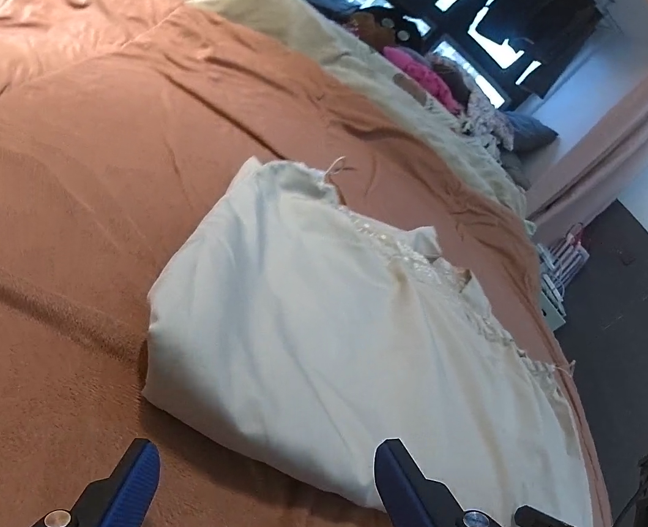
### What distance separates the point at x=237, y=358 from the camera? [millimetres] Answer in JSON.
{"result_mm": 164}

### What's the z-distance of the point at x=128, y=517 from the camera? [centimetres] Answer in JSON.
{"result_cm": 6.5}

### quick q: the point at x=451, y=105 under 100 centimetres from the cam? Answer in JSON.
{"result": false}

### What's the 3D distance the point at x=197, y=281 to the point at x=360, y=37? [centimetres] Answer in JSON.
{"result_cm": 189.1}

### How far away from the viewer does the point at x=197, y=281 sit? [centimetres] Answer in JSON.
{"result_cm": 16.5}

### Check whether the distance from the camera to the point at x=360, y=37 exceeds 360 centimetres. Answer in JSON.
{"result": false}

